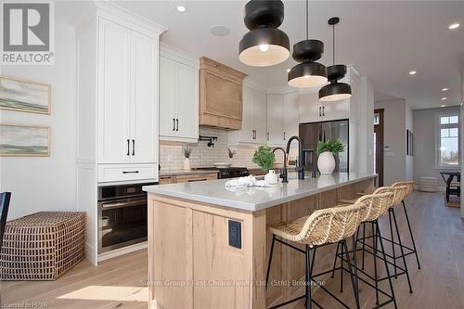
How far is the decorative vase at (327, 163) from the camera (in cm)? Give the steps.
Edge pixels: (326, 151), (326, 175)
Actual size ≈ 27.6 cm
Apparent size = 175 - 151 = 24 px
Focal length ≈ 240 px
Distance = focal length * actual size / apparent size = 240 * 27.6 / 24 = 276.0 cm
